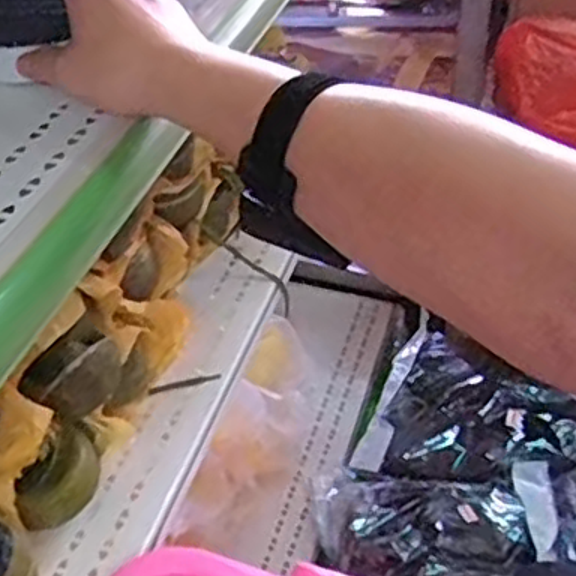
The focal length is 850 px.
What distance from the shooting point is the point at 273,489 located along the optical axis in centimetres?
112.2

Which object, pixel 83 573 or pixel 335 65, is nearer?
pixel 83 573

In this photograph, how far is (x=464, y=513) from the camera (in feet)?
3.429

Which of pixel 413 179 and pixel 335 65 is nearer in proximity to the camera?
pixel 413 179

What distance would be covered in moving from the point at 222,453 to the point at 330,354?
0.275 meters

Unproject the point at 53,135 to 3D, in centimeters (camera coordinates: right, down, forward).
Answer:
(-13.8, -9.0, 49.6)

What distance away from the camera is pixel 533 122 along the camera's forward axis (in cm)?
122.2

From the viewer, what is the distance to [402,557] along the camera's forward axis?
1013mm

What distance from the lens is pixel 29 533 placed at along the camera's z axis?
65.2 centimetres

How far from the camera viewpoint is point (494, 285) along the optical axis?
33.9 centimetres

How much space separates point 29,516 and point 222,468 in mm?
429

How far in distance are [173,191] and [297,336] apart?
22.19 inches

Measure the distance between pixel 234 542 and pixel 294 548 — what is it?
78mm

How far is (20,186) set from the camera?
0.459 meters

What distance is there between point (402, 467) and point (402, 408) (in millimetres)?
80

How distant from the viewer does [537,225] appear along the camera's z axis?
12.86 inches

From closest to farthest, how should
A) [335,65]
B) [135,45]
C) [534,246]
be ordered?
[534,246] → [135,45] → [335,65]

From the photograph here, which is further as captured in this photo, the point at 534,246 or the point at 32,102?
the point at 32,102

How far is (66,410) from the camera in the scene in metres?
0.661

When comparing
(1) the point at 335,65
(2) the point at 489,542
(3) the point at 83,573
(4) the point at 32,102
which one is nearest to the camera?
(4) the point at 32,102

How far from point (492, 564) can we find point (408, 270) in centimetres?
71.9

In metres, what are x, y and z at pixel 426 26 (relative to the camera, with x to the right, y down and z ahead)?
(0.354, -0.667, 2.107)

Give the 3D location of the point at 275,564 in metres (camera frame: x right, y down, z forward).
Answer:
(-0.015, 0.336, 1.085)
